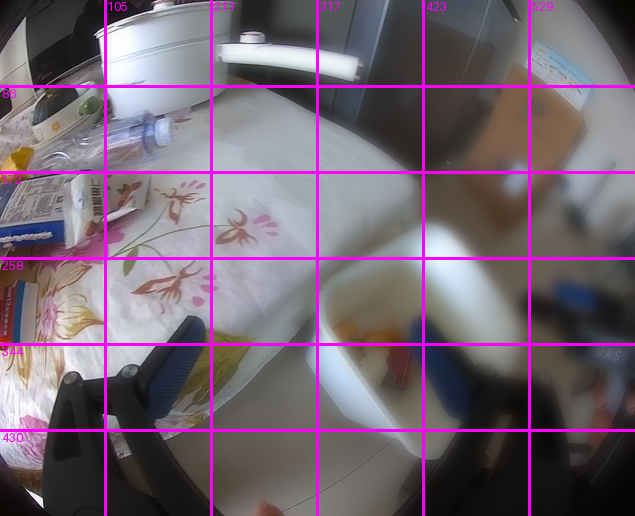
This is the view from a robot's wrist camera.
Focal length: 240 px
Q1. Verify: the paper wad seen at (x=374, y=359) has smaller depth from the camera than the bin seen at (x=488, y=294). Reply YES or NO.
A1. NO

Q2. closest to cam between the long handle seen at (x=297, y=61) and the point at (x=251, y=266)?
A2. the point at (x=251, y=266)

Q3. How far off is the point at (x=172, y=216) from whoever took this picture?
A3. 183 millimetres

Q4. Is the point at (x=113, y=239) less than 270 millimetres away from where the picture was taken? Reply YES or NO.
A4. YES

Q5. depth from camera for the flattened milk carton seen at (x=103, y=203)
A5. 157 millimetres

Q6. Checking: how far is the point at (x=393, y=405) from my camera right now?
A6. 379 millimetres

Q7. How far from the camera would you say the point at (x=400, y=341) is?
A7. 440 millimetres

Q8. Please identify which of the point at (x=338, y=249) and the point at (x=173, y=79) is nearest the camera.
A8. the point at (x=338, y=249)

